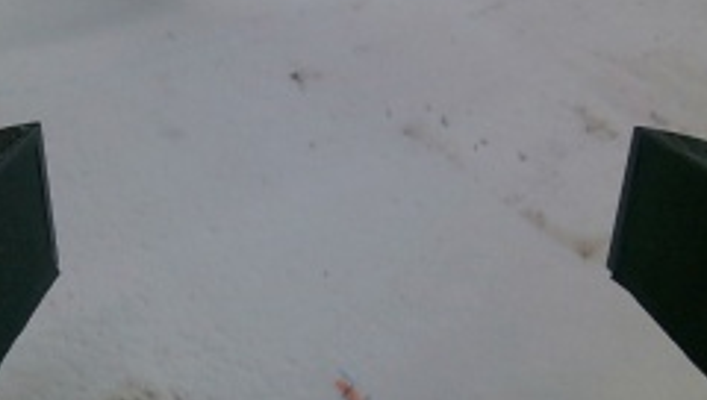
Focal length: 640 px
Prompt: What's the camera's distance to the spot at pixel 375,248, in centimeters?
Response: Approximately 18.9 centimeters.

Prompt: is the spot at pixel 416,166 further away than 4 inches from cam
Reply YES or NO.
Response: YES.

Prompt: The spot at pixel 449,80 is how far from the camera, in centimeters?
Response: The depth is 26.9 centimeters.

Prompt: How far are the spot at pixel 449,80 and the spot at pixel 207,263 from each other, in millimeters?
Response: 141 millimeters or so.

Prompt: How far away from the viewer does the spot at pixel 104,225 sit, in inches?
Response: Around 6.9 inches.

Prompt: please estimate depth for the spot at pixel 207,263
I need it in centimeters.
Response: The depth is 17.3 centimeters.

